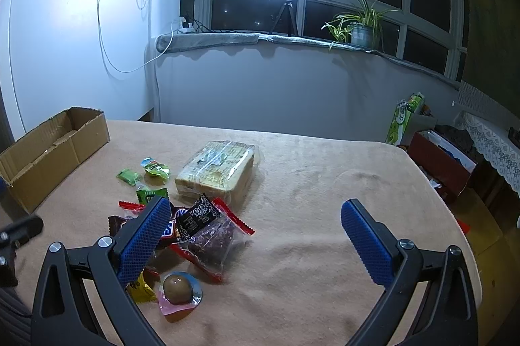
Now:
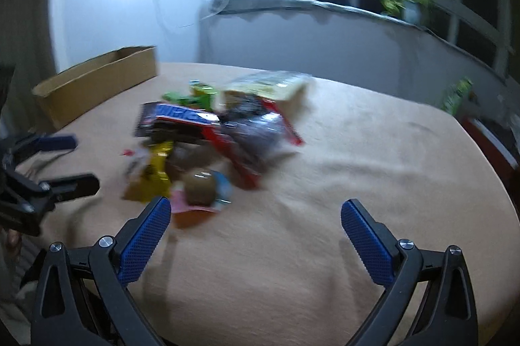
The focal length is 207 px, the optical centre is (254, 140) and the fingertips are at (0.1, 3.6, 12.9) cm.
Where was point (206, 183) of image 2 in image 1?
[181, 287]
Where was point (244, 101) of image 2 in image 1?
[196, 203]
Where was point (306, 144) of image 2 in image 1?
[257, 229]
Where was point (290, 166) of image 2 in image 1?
[245, 257]
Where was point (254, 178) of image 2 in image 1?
[218, 277]
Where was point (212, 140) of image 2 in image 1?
[178, 253]
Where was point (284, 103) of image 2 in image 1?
[233, 192]
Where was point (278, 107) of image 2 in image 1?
[229, 196]
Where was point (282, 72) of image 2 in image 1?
[229, 143]
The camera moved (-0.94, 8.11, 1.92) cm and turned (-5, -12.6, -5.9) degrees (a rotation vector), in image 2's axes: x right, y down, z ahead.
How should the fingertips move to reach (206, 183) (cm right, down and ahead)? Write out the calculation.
Same point in image 1: (181, 287)
Lens distortion: too large to triangulate
Depth ≈ 14.1 cm
Right of the camera = (x - centre x) · depth / focal length = (206 - 254) · 14.1 / 207 = -3.3 cm
Down from the camera = (y - centre y) · depth / focal length = (183 - 140) · 14.1 / 207 = 2.9 cm
From the fingertips = (right, down, depth) - fingertips = (-3.3, 2.9, 14.1) - (0.1, 3.6, 12.9) = (-3.4, -0.7, 1.2) cm
Would closing now pinch that exact spot? maybe
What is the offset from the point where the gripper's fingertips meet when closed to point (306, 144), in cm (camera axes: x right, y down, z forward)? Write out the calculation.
Same point in image 1: (257, 229)
Lens distortion: too large to triangulate
Depth ≈ 20.6 cm
Right of the camera = (x - centre x) · depth / focal length = (306 - 254) · 20.6 / 207 = 5.2 cm
Down from the camera = (y - centre y) · depth / focal length = (144 - 140) · 20.6 / 207 = 0.4 cm
From the fingertips = (right, down, depth) - fingertips = (5.2, 0.4, 20.6) - (0.1, 3.6, 12.9) = (5.1, -3.2, 7.7) cm
Would closing now pinch that exact spot? no
